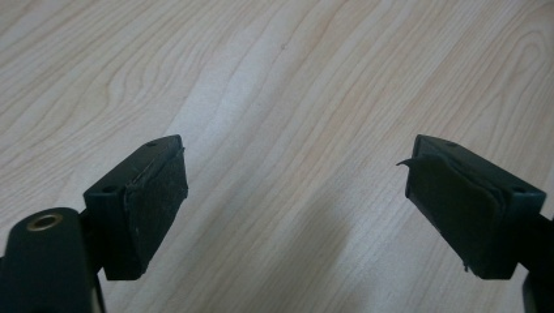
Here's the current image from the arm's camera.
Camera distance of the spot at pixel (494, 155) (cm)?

About 15.0 centimeters.

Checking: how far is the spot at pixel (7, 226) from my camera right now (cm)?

About 11.4 centimeters.

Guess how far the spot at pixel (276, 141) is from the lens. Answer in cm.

About 14.0 centimeters.

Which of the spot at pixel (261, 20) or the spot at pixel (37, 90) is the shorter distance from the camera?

The spot at pixel (37, 90).

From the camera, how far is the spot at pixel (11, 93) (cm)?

About 13.4 centimeters.

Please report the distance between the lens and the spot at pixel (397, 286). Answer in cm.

About 12.1 centimeters.

